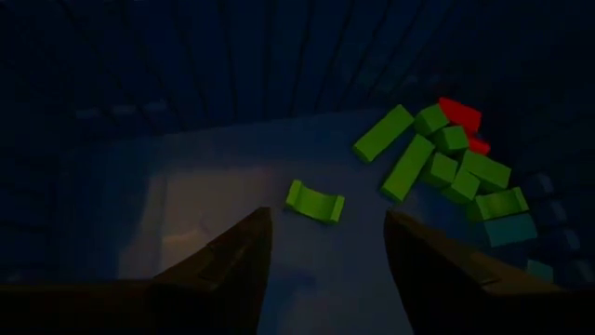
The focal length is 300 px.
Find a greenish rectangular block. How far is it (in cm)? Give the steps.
Location: (430, 121)
Edges: (423, 109), (435, 132)
Apparent size = √((435 - 423)² + (132 - 109)²) = 26 px
True size ≈ 3.2 cm
Depth = focal length · true size / apparent size = 300 · 3.2 / 26 = 36.9 cm
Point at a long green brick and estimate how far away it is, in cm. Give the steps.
Location: (496, 205)
Edges: (467, 211), (524, 198)
Apparent size = √((524 - 467)² + (211 - 198)²) = 58 px
True size ≈ 6.6 cm
Depth = focal length · true size / apparent size = 300 · 6.6 / 58 = 34.1 cm
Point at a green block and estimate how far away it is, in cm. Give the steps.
Location: (395, 122)
Edges: (374, 124), (391, 142)
Apparent size = √((391 - 374)² + (142 - 124)²) = 25 px
True size ≈ 2.9 cm
Depth = focal length · true size / apparent size = 300 · 2.9 / 25 = 34.8 cm
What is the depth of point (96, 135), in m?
0.32
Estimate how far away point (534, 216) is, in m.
0.34
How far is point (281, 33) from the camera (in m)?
0.24
